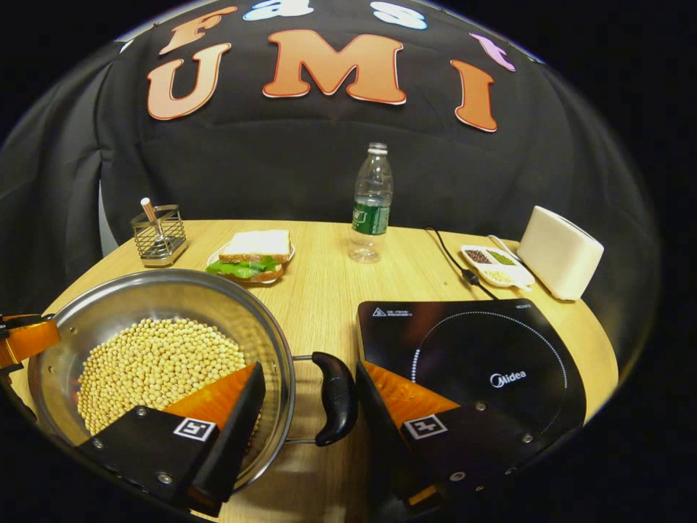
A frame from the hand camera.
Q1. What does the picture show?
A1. A gripper reaches over a tabletop with a pan of soybean-like beans, a Midea cooktop, a sandwich, a bottle and a few other kitchen items, in front of a black cloth with letters on it.

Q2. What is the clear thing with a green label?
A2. A plastic bottle

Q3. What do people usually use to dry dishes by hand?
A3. A dish towel

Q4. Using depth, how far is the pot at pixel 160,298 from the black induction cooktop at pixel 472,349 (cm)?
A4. 32.6cm.

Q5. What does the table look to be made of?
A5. It looks to be made of light-coloured wood.

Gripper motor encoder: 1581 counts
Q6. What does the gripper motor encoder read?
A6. The gripper motor encoder reads 1581 counts.

